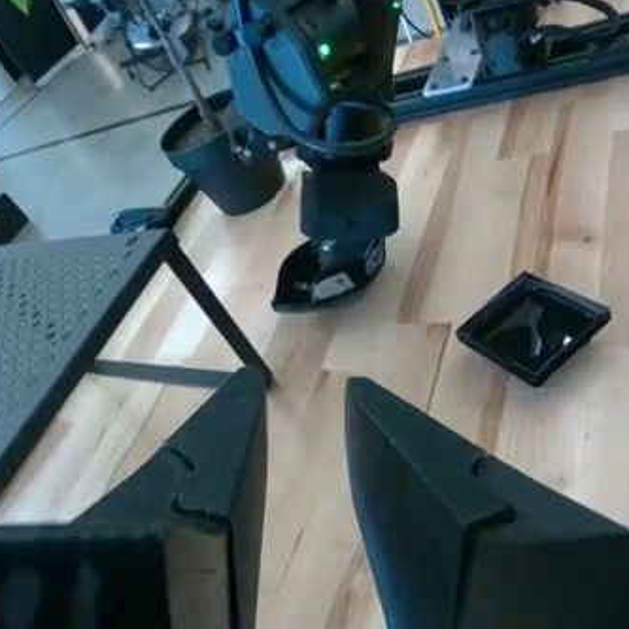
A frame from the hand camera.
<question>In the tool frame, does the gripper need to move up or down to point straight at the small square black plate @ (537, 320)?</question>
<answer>down</answer>
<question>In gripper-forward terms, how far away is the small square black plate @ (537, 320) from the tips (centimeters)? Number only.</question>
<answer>24.4</answer>
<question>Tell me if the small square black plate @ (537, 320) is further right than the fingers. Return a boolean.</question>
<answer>True</answer>
